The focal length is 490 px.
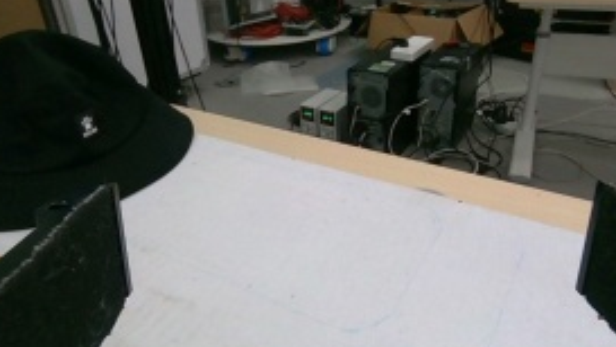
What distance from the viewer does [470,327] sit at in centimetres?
35.4

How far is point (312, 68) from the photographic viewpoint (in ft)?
9.382

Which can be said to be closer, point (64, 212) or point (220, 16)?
point (64, 212)

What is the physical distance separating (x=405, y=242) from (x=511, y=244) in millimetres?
92

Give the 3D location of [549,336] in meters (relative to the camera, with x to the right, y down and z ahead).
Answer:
(0.169, 0.114, 0.342)

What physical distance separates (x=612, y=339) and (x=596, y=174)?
160.2cm

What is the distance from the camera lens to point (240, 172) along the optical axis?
1.867ft

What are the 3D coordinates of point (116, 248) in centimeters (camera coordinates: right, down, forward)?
(-3.2, 1.3, 8.2)

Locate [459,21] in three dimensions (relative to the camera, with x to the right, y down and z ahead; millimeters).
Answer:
(779, -786, 2553)

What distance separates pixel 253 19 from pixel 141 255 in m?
2.813

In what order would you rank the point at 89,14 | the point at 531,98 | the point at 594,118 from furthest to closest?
the point at 594,118
the point at 89,14
the point at 531,98

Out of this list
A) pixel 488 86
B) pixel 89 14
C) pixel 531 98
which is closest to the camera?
pixel 531 98

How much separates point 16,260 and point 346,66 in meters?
2.886

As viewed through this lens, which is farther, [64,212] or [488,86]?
[488,86]

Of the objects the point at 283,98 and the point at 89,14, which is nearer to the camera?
the point at 89,14

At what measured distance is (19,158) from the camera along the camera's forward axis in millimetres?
519

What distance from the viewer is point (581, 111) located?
2.184m

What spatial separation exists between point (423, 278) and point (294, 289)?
0.105 meters

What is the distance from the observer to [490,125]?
2.073 metres

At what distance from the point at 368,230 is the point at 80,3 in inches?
74.30

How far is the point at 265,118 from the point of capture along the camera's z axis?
7.574ft

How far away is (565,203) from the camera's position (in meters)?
0.506

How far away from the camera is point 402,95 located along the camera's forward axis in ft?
5.912
